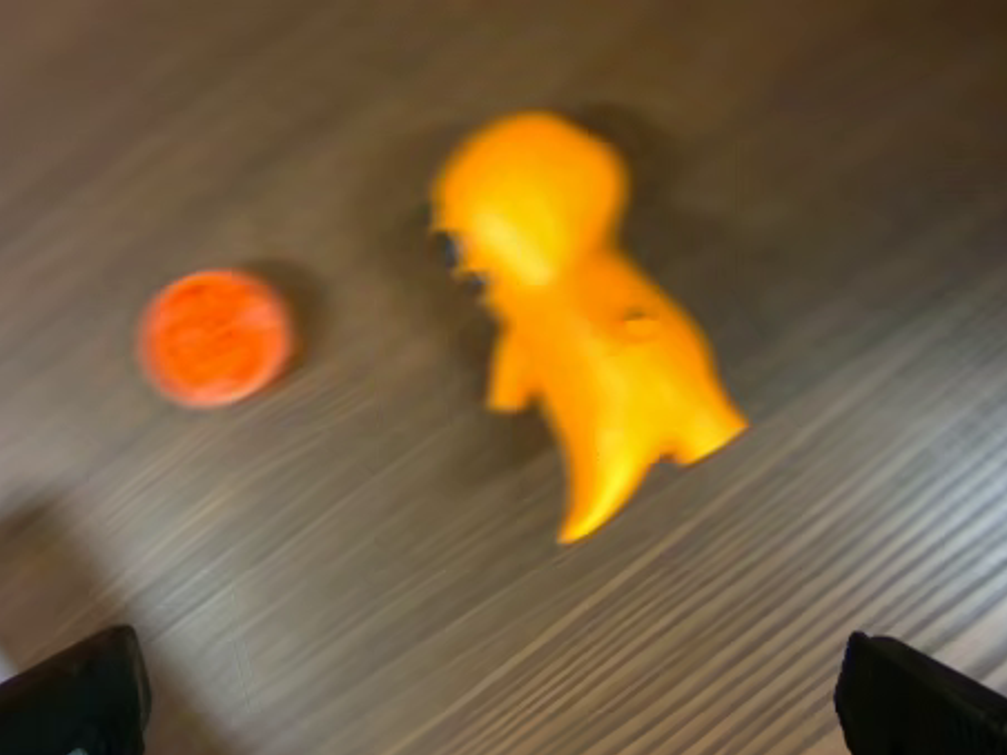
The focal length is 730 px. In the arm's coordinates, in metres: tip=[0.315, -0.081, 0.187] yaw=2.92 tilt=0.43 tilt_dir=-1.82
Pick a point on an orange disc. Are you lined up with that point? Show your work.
Orange disc: at (217, 346)
Where the gripper would land: (508, 483)
Offset right in the picture ≈ -0.114 m
Offset up in the picture ≈ 0.055 m
Picture right, in the arm's axes = (cos(yaw), sin(yaw)) = (cos(2.92), sin(2.92)) = (-0.976, 0.220)
Picture up, in the arm's axes = (-sin(yaw), cos(yaw)) = (-0.220, -0.976)
Move = offset right × picture right + offset up × picture up = -0.114 × (-0.976, 0.220) + 0.055 × (-0.220, -0.976) = (0.099, -0.079) m
New position = tip + move = (0.315, -0.081) + (0.099, -0.079) = (0.414, -0.160) m
Distance to move = √(0.099² + (-0.079)²) = 0.127 m
Lined up (within 0.02 m)? 0.127 ≥ 0.02, so no
